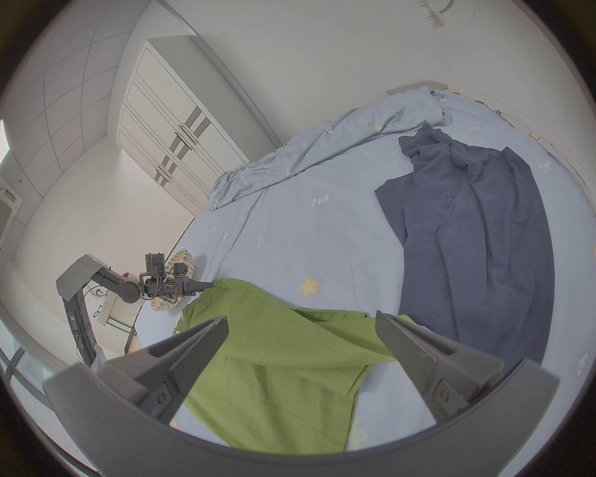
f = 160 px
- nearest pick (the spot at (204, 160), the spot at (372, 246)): The spot at (372, 246).
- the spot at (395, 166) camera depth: 0.345 m.
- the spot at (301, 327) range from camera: 0.205 m.
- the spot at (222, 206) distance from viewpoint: 0.919 m.
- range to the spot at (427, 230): 0.204 m.
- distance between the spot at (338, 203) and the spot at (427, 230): 0.214 m.
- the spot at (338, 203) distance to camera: 0.377 m.
